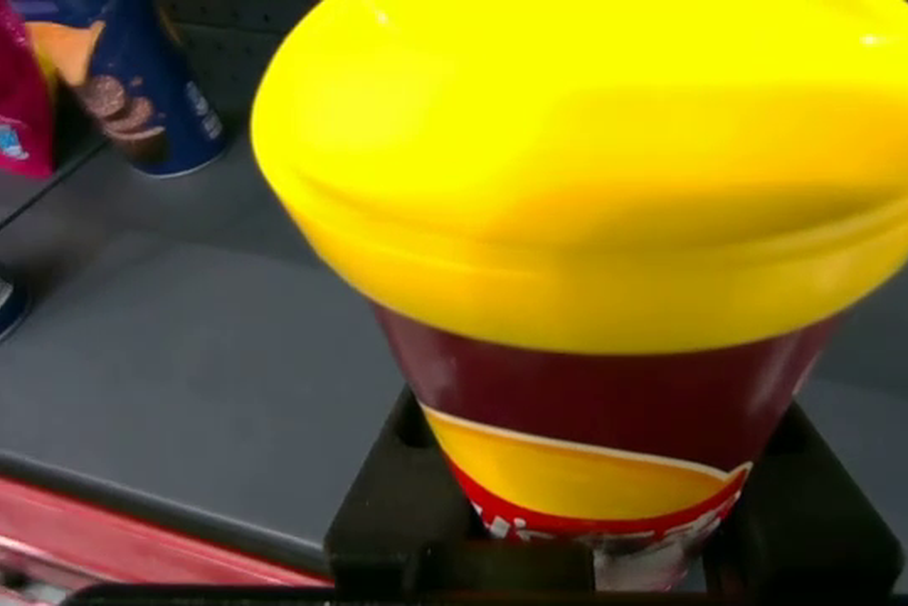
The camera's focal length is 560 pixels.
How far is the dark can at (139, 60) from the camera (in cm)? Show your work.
Real span ≈ 6.5 cm
Opposite edges: (82, 102), (176, 33)
Apparent span = sqrt((176 - 82)^2 + (102 - 33)^2) = 117 px
Depth = focal length * real span / apparent span = 560 * 6.5 / 117 = 31.1 cm
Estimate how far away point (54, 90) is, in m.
0.35
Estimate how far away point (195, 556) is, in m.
0.21
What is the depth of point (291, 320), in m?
0.28
